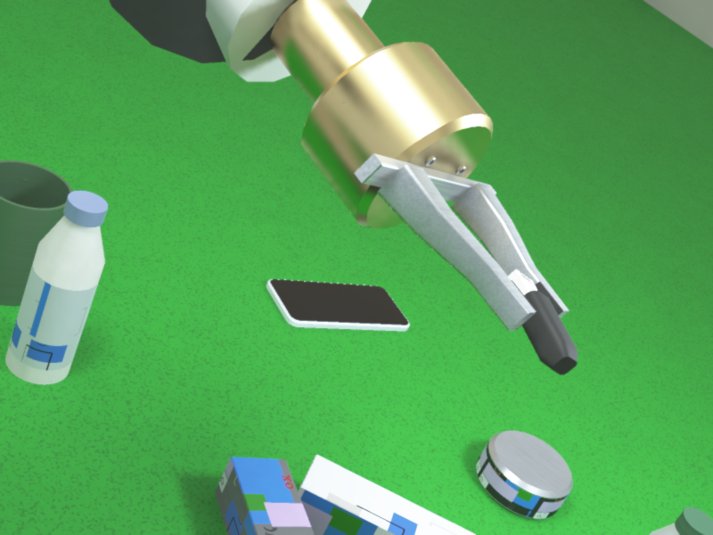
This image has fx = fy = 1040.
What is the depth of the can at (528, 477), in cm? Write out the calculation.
Real size ≈ 8.2 cm
Endpoints: (484, 448), (563, 501)
Apparent size = sqrt((563 - 484)^2 + (501 - 448)^2) = 95 px
Depth = focal length * real size / apparent size = 1040 * 8.2 / 95 = 89.8 cm
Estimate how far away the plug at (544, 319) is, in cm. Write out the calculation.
Real size ≈ 1.4 cm
Endpoints: (525, 330), (556, 313)
Apparent size = sqrt((556 - 525)^2 + (330 - 313)^2) = 35 px
Depth = focal length * real size / apparent size = 1040 * 1.4 / 35 = 41.6 cm
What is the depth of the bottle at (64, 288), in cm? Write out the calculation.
Real size ≈ 4.9 cm
Endpoints: (29, 277), (92, 297)
Apparent size = sqrt((92 - 29)^2 + (297 - 277)^2) = 66 px
Depth = focal length * real size / apparent size = 1040 * 4.9 / 66 = 77.2 cm
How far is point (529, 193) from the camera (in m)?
1.619
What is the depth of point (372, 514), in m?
0.797
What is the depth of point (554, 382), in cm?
115.4
